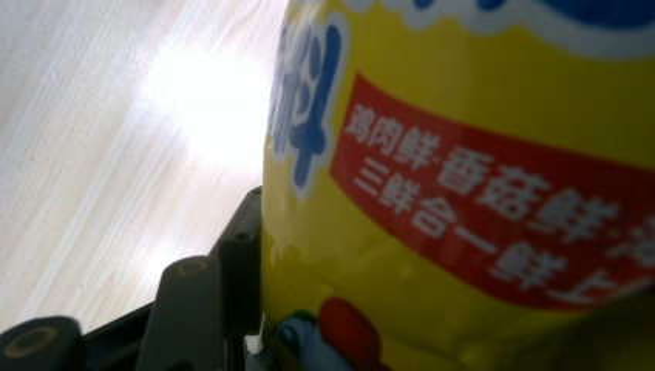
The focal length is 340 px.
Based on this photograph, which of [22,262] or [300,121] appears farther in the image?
[22,262]

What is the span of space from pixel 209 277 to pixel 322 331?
29mm

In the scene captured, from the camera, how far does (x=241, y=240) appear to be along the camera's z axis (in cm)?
9.1

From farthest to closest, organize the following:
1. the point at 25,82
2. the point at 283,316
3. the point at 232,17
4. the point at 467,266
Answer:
1. the point at 232,17
2. the point at 25,82
3. the point at 283,316
4. the point at 467,266

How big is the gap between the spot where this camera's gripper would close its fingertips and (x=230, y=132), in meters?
0.19

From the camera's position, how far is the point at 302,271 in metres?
0.07

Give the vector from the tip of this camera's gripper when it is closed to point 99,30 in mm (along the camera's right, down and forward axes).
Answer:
(-114, -81, 41)

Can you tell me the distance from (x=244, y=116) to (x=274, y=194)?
211mm

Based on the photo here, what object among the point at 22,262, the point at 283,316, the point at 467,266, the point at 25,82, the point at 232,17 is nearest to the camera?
the point at 467,266

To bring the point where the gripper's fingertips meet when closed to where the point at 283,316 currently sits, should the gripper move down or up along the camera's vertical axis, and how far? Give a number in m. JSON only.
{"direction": "down", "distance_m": 0.022}

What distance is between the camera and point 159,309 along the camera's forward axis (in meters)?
0.07

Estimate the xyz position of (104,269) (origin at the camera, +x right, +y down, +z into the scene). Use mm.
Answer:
(-171, 64, 257)

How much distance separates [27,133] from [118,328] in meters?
0.12

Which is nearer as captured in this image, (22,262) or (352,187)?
(352,187)

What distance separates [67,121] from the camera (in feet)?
0.53

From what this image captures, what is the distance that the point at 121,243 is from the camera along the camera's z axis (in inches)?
10.32

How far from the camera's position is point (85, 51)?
152 millimetres

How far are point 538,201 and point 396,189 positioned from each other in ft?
0.07

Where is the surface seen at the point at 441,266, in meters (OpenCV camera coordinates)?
(0.019, 0.013, 0.054)

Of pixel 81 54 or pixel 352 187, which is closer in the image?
pixel 352 187

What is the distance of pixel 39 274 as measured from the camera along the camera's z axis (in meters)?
0.19

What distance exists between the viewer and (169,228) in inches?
11.11

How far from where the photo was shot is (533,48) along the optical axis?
42 mm

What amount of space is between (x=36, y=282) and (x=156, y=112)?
123 millimetres

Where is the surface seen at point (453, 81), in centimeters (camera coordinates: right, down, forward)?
(1.8, -1.5, 4.7)

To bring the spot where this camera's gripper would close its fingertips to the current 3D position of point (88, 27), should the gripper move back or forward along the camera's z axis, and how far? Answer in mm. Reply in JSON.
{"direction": "forward", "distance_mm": 35}

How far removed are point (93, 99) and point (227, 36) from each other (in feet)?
0.37
